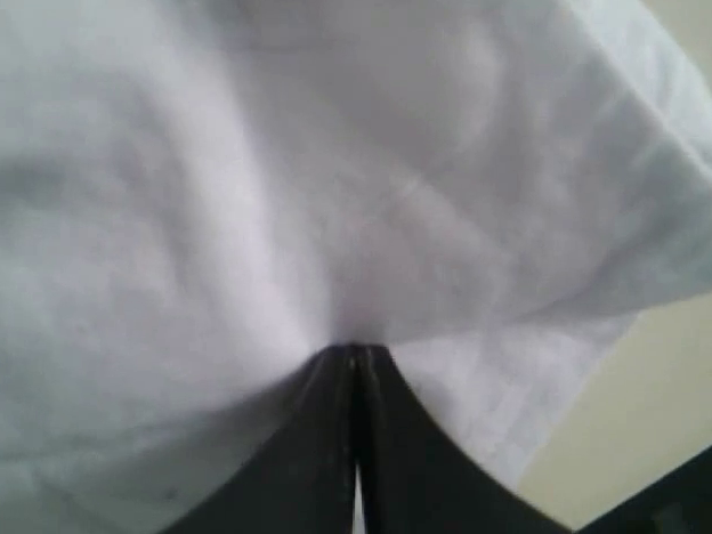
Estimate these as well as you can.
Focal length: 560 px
Question: Say whether the T-shirt cloth located at 274,162 is located less than 5 cm from the camera that shot this. Write 1 for yes and 0 for no.
Answer: 0

Question: Could you check which is nearer to the camera, pixel 686,181 or pixel 162,31? Use a full sentence.
Answer: Between pixel 686,181 and pixel 162,31, the one closer to the camera is pixel 162,31.

Question: dist the T-shirt cloth located at 274,162 to pixel 639,49? Use a full sentence.
Answer: The distance of the T-shirt cloth located at 274,162 from pixel 639,49 is about 7.4 cm.

Question: Depth estimate for pixel 542,276, please. Use a full sentence.
Answer: From where the picture was taken, pixel 542,276 is about 12.5 cm away.

